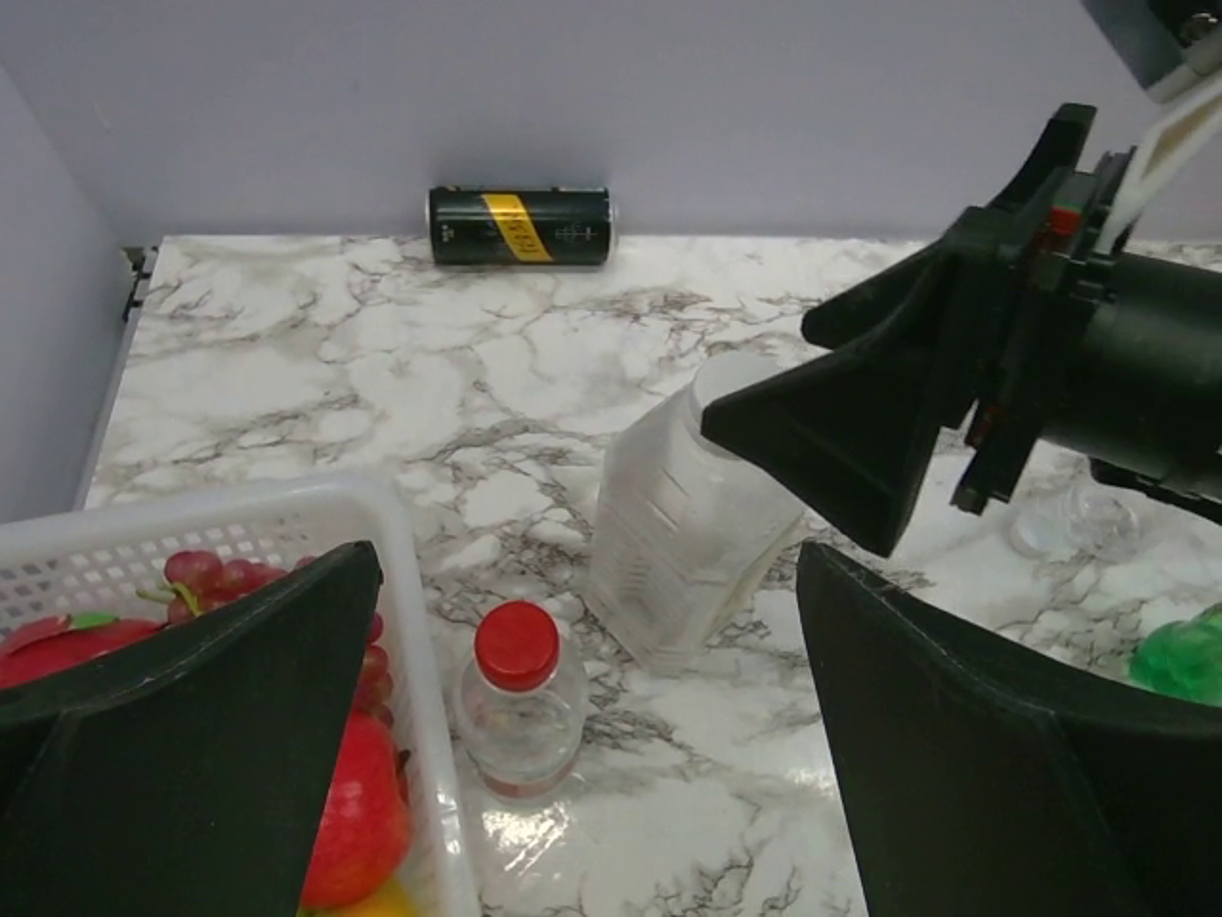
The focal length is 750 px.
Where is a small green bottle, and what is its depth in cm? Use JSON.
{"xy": [1177, 660], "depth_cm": 44.1}
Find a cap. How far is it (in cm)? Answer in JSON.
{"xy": [516, 635], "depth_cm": 27.6}
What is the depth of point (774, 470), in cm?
25.2
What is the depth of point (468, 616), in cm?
45.9
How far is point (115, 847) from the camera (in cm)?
7.3
